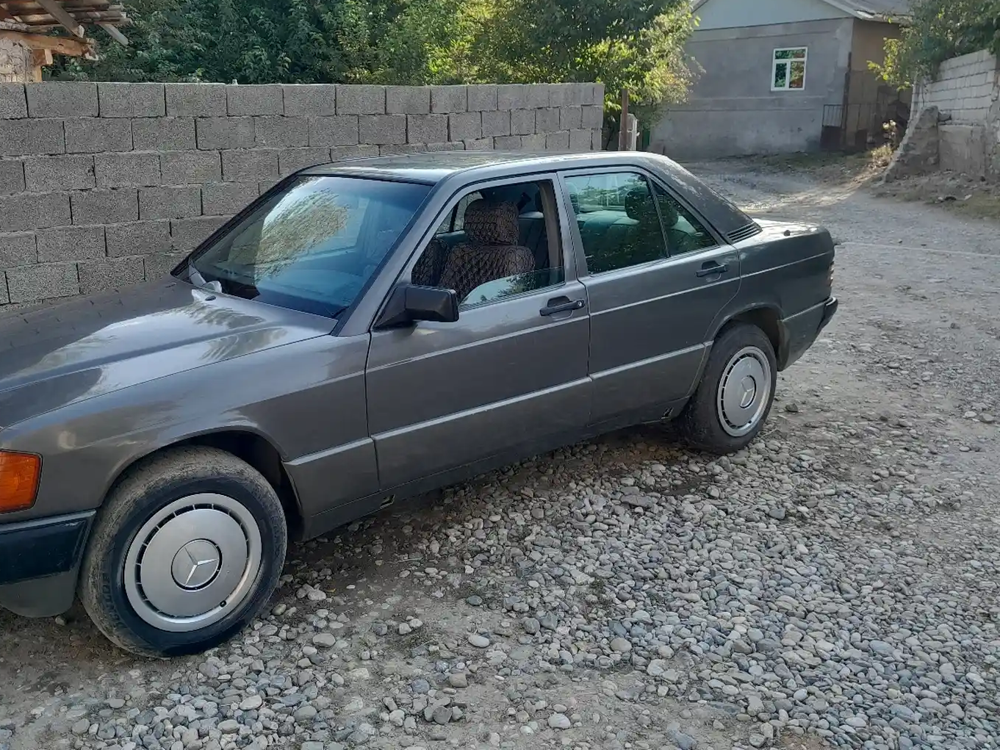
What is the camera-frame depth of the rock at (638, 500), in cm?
438.7
